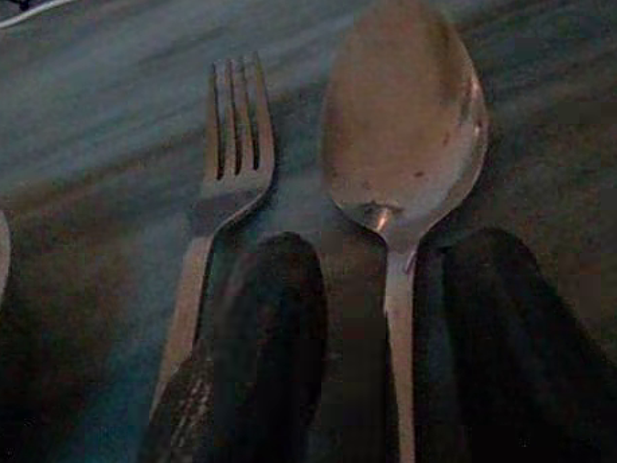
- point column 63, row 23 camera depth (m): 0.325
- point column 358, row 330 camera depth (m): 0.108
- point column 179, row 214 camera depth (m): 0.153
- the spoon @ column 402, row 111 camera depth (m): 0.128
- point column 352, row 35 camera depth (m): 0.138
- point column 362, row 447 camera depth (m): 0.092
